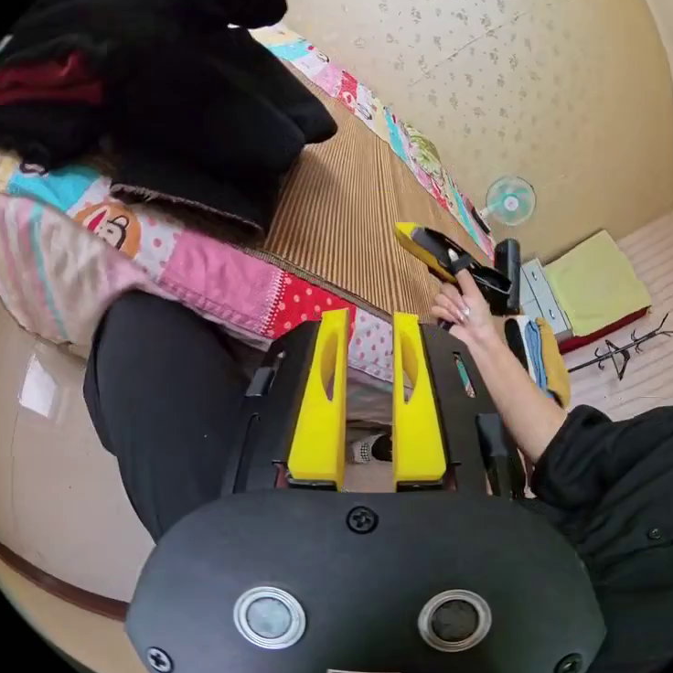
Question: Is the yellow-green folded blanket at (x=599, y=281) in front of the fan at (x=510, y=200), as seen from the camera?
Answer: No

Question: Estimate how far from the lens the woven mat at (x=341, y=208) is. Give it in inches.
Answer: About 19.5 inches

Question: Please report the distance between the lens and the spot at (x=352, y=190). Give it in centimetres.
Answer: About 55.5 centimetres

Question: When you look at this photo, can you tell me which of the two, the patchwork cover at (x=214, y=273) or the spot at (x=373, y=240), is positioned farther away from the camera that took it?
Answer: The spot at (x=373, y=240)

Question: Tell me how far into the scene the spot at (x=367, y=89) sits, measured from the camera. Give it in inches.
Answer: About 48.6 inches

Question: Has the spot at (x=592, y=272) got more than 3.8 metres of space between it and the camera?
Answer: No

